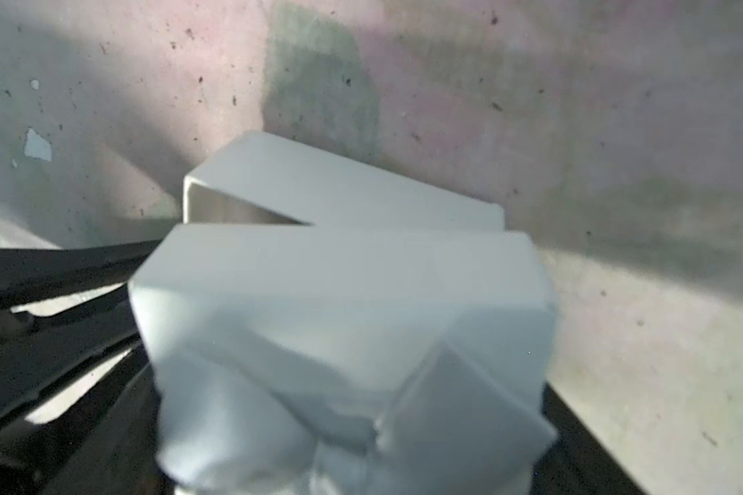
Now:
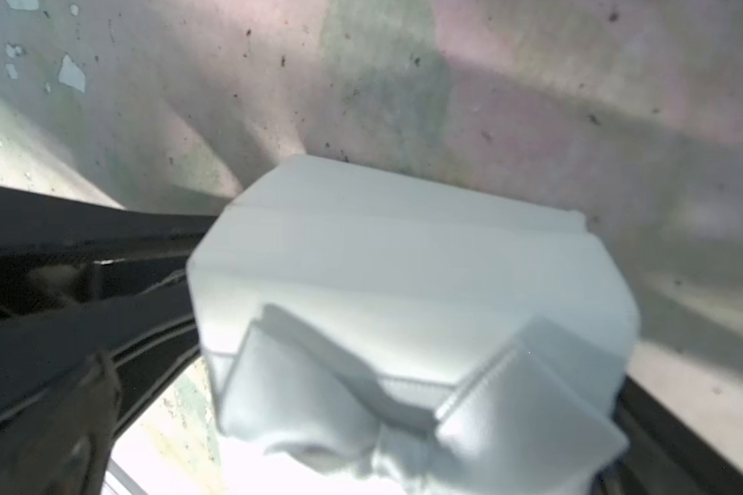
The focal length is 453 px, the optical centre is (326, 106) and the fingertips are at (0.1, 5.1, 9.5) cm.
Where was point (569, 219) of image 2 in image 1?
[492, 212]
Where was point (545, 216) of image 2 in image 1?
[471, 209]
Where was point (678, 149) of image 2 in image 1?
[564, 119]
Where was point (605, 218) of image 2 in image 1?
[522, 188]
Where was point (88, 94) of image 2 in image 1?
[55, 163]
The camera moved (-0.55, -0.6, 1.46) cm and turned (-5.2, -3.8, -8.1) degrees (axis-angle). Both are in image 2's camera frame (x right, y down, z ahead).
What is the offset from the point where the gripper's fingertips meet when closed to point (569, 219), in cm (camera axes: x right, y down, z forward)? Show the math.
Same point in image 1: (492, 212)
Lens distortion: small
Corrected for the turn = (492, 212) rotated by (5.2, 3.8, 8.1) degrees = (509, 196)
Parallax in x = 509 − 569 = -60 px
Pixels from centre = 509 − 326 = 183 px
Depth = (focal length × move right − pixels from centre × move ahead) ÷ parallax = (453 × (-0.55) − 183 × 1.46) ÷ (-60) = (-249.15 − 267.18) ÷ (-60) = -516.33 ÷ (-60) = 8.6 cm
Right of the camera = (x − centre x) × depth ÷ focal length = (569 − 326) × 8.6 ÷ 453 = 4.6 cm
Down from the camera = (y − centre y) × depth ÷ focal length = (219 − 106) × 8.6 ÷ 453 = 2.1 cm
Offset = (right, down, depth) − fingertips = (4.6, 2.1, 8.6) − (0.1, 5.1, 9.5) = (4.5, -3.0, -0.9) cm
Between the fingers? no
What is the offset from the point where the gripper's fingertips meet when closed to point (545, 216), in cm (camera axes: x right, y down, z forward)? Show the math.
Same point in image 1: (471, 209)
Lens distortion: small
Corrected for the turn = (471, 209) rotated by (5.2, 3.8, 8.1) degrees = (488, 190)
Parallax in x = 488 − 545 = -57 px
Pixels from centre = 488 − 326 = 162 px
Depth = (focal length × move right − pixels from centre × move ahead) ÷ parallax = (453 × (-0.55) − 162 × 1.46) ÷ (-57) = (-249.15 − 236.52) ÷ (-57) = -485.67 ÷ (-57) = 8.5 cm
Right of the camera ≈ 4.1 cm
Down from the camera ≈ 1.9 cm
Offset = (right, down, depth) − fingertips = (4.1, 1.9, 8.5) − (0.1, 5.1, 9.5) = (4.0, -3.2, -1.0) cm
Between the fingers? no
